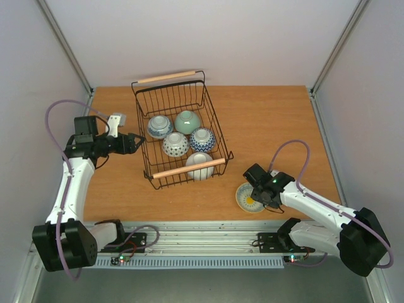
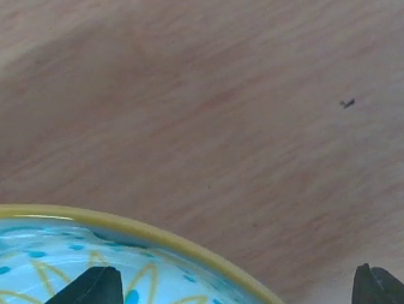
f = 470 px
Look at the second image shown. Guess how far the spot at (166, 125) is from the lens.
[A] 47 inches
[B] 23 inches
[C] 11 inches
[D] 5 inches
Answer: D
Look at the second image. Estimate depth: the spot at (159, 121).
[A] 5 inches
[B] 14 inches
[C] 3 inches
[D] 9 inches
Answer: A
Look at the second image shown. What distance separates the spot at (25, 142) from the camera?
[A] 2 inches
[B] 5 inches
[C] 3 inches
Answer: B
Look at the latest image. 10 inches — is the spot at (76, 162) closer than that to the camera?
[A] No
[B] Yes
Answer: B
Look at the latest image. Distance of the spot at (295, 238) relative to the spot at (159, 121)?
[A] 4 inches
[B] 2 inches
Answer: B
